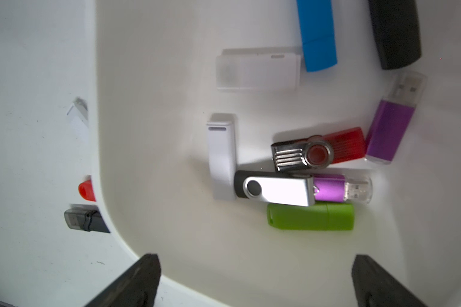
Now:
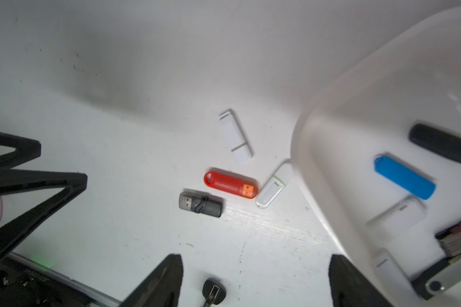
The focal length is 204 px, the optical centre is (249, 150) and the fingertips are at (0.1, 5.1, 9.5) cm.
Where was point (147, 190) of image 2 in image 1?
[36, 212]
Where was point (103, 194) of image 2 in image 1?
[2, 222]
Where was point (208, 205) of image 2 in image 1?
[96, 221]
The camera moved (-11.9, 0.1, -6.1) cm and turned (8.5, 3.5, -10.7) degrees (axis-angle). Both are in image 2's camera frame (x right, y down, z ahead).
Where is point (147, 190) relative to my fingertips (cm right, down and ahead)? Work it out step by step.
In image 1: (36, 212)
Lens distortion: small
With the camera's turn undone = (36, 212) rotated by (-8.5, -3.5, 10.7) degrees = (-15, 205)
Shift in x = -15 - 147 = -162 px
Pixels from centre = -15 - 249 = -264 px
Depth = (focal length * move right - pixels from centre * move ahead) / shift = (204 * (-11.9) - (-264) * (-6.1)) / (-162) = (-2427.6 - 1610.4) / (-162) = -4038 / (-162) = 24.9 cm
Right of the camera ≈ -12.5 cm
Down from the camera ≈ 4.6 cm
Offset = (right, down, depth) - fingertips = (-12.5, 4.6, 24.9) - (0.1, 5.1, 9.5) = (-12.6, -0.5, 15.4) cm
Between the fingers? no
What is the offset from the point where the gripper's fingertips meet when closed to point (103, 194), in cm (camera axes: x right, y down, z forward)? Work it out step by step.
In image 1: (2, 222)
Lens distortion: small
With the camera's turn undone = (2, 222) rotated by (-8.5, -3.5, 10.7) degrees = (-59, 209)
Shift in x = -59 - 103 = -162 px
Pixels from centre = -59 - 249 = -308 px
Depth = (focal length * move right - pixels from centre * move ahead) / shift = (204 * (-11.9) - (-308) * (-6.1)) / (-162) = (-2427.6 - 1878.8) / (-162) = -4306.4 / (-162) = 26.6 cm
Right of the camera ≈ -19.2 cm
Down from the camera ≈ 5.4 cm
Offset = (right, down, depth) - fingertips = (-19.2, 5.4, 26.6) - (0.1, 5.1, 9.5) = (-19.3, 0.3, 17.1) cm
Between the fingers? no
